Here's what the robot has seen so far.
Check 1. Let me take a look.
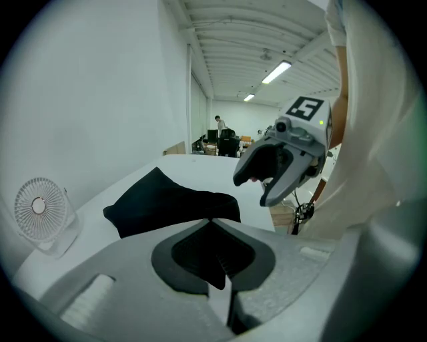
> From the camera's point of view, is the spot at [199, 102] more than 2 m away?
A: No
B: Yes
B
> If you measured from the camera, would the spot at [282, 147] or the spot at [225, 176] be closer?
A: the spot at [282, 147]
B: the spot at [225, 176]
A
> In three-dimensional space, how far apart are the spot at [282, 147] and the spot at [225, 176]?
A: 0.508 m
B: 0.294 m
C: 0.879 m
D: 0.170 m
B
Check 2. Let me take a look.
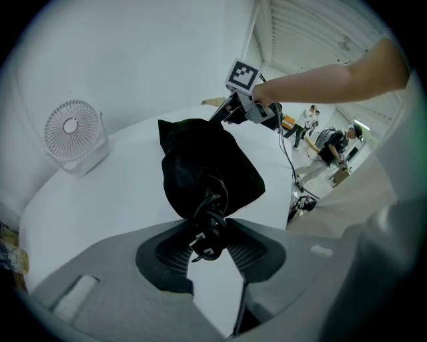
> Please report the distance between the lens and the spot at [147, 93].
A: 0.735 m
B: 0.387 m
B
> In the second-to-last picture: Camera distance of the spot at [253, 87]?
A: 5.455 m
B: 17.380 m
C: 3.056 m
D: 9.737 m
C
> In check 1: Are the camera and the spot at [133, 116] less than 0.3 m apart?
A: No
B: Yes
A
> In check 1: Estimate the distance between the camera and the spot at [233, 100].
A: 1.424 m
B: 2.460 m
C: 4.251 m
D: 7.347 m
C
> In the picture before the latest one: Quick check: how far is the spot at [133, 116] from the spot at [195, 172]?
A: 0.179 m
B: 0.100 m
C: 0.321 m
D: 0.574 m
D
